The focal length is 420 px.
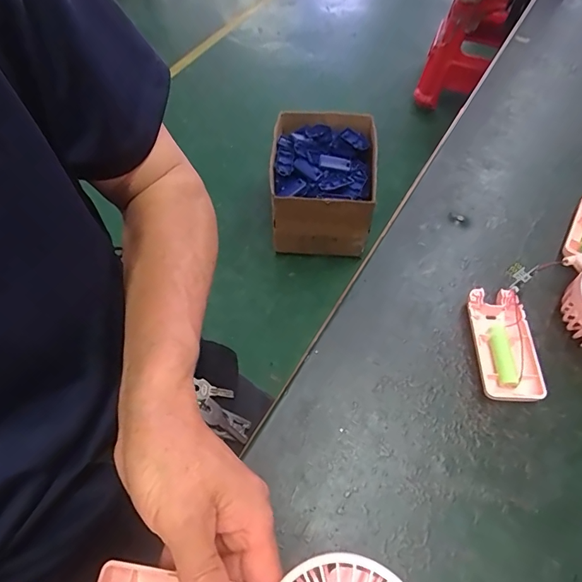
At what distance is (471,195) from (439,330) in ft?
0.542

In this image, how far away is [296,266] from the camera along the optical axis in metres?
1.279

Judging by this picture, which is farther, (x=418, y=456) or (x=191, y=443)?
(x=418, y=456)

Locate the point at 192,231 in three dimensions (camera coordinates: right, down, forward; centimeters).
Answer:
(-8.2, -4.9, 34.4)

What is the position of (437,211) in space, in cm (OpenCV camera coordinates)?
(14.9, -8.1, 42.3)

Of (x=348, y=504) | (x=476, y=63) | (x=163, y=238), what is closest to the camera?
(x=348, y=504)

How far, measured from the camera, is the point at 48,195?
0.252 meters

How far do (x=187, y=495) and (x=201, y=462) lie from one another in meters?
0.019

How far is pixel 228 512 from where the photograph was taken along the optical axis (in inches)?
8.94

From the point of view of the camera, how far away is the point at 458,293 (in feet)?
1.226

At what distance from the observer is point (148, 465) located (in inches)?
8.70

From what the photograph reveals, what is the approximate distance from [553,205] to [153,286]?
40.7cm

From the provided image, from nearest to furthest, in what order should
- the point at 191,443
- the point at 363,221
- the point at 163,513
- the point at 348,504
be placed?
the point at 163,513 < the point at 191,443 < the point at 348,504 < the point at 363,221

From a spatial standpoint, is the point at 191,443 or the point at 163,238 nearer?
the point at 191,443

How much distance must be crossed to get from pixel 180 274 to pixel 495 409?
0.867 ft

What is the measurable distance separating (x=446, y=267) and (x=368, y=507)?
0.220 metres

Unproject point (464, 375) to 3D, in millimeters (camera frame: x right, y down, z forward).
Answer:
(140, 68, 335)

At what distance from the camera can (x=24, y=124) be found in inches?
8.84

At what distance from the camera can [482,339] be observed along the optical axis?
341 millimetres

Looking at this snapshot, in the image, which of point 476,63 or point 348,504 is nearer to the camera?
point 348,504

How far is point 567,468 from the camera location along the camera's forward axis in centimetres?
30.3

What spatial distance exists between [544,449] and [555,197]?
0.268m

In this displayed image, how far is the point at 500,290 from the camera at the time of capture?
0.363 meters
